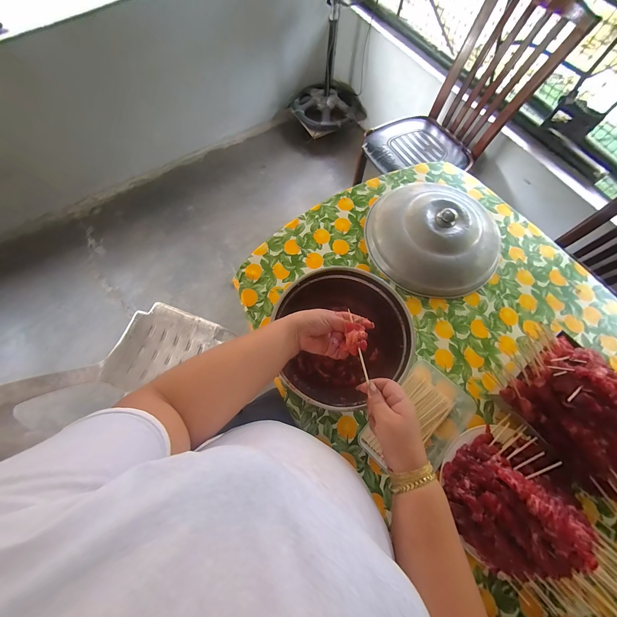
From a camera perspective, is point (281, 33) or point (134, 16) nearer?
point (134, 16)

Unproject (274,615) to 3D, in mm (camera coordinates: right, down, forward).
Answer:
(-19, 173, 148)

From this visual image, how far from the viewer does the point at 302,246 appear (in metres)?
0.725

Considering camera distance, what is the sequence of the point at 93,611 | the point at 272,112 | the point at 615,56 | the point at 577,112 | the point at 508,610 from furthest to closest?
the point at 272,112 → the point at 577,112 → the point at 615,56 → the point at 508,610 → the point at 93,611

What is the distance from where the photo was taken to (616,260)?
39.48 inches

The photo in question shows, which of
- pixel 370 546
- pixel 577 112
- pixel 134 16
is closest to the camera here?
pixel 370 546

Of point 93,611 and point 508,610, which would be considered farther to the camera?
point 508,610

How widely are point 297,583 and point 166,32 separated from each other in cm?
202.5

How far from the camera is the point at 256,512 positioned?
7.21 inches

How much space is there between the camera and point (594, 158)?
3.637 feet

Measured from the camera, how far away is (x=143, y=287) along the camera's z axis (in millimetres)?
1448

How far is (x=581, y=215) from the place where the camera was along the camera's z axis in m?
1.025

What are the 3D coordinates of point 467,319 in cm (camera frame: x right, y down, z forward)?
(40.6, 2.8, 66.9)

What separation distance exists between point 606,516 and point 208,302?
1588mm

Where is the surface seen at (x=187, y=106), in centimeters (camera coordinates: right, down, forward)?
(-73.4, -122.2, 158.1)

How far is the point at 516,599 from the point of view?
1.612ft

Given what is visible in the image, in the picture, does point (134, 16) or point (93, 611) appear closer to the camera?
point (93, 611)

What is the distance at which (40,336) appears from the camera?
1.353 meters

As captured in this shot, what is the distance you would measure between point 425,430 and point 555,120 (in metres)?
1.399

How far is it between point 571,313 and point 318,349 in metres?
0.709

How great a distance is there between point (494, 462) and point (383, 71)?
6.494 ft

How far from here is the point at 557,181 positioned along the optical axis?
1.078 meters

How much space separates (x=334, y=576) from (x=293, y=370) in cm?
38.6
